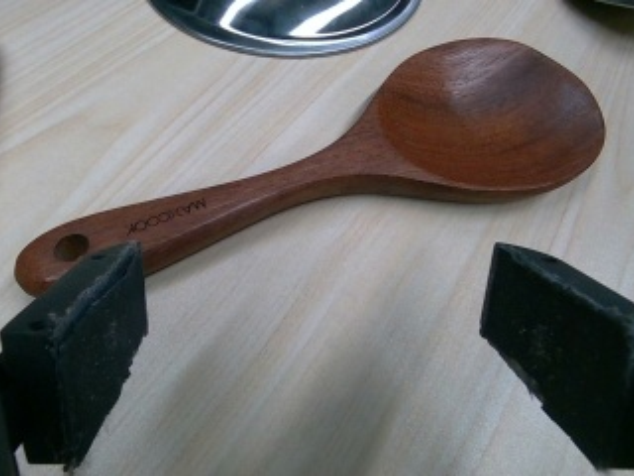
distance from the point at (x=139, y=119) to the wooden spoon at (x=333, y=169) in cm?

8.1 centimetres.

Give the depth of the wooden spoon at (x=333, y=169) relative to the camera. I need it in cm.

14.6 centimetres.

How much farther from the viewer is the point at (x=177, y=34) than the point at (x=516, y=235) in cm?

3.1 centimetres.

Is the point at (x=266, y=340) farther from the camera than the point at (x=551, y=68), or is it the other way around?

The point at (x=551, y=68).

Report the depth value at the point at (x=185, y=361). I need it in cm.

12.2 centimetres.

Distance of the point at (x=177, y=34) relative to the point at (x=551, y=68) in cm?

16.0 centimetres.

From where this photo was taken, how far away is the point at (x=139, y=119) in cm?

16.4 centimetres.

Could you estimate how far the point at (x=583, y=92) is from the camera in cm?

17.7 centimetres.

